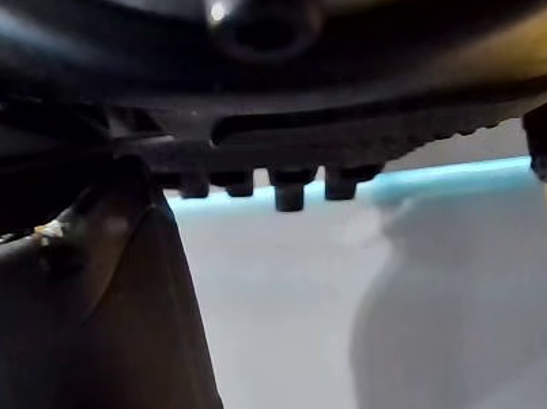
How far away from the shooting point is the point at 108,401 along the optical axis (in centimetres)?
5.8

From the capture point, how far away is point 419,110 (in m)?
0.073

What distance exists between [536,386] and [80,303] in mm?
174

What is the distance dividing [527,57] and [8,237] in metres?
0.082

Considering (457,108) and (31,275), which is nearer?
(31,275)

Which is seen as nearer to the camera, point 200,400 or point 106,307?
point 106,307

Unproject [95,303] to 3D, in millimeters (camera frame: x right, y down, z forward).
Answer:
(-24, 14, 54)

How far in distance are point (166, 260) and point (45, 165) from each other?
2.6cm

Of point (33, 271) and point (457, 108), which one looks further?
point (457, 108)

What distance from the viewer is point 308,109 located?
66 mm

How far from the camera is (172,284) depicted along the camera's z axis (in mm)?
73

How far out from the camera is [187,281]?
0.079 m

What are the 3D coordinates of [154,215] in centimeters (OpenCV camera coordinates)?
(-2.1, 0.2, 7.2)

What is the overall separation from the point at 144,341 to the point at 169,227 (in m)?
0.022

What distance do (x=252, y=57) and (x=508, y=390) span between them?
168 mm

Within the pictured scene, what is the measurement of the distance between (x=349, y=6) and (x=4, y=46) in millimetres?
47

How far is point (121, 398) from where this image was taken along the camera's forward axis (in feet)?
0.195

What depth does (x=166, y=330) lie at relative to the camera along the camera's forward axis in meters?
0.070

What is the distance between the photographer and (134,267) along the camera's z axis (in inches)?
2.51

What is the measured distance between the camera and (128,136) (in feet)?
0.238

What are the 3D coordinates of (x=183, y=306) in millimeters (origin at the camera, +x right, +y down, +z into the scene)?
(-17, 20, 76)
